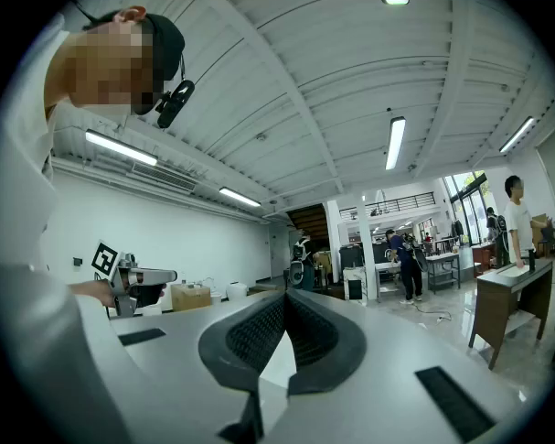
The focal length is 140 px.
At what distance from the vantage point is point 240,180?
267.3 cm

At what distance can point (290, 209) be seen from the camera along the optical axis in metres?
4.16

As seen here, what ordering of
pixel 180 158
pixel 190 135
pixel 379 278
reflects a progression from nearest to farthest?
pixel 190 135 < pixel 180 158 < pixel 379 278

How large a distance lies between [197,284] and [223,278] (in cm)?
95.4

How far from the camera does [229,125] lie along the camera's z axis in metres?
1.60

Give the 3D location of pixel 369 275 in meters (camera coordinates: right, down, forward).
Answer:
(2.065, 1.205, 2.614)

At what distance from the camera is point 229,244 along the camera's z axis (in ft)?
12.94

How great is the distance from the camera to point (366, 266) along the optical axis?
2.70 metres

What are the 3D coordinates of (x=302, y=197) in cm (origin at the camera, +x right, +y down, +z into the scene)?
(71.2, -71.7, 390.2)

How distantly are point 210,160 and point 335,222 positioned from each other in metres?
3.83

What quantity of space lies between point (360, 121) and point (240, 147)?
6.027 ft

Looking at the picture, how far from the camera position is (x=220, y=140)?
1.84 metres

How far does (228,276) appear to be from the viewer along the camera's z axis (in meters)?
3.68

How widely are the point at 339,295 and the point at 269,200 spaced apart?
2959mm

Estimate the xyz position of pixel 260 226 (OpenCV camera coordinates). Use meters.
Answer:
(-0.654, 0.173, 5.150)

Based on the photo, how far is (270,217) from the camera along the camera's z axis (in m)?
4.89

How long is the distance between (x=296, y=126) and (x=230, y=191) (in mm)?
1659

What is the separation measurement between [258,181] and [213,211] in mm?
1472

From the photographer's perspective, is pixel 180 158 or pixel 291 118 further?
pixel 180 158

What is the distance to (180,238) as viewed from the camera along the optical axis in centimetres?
280.3

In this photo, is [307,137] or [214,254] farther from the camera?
[214,254]

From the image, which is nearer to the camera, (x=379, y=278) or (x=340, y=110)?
(x=340, y=110)

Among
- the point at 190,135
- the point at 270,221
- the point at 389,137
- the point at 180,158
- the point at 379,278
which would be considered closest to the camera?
the point at 389,137
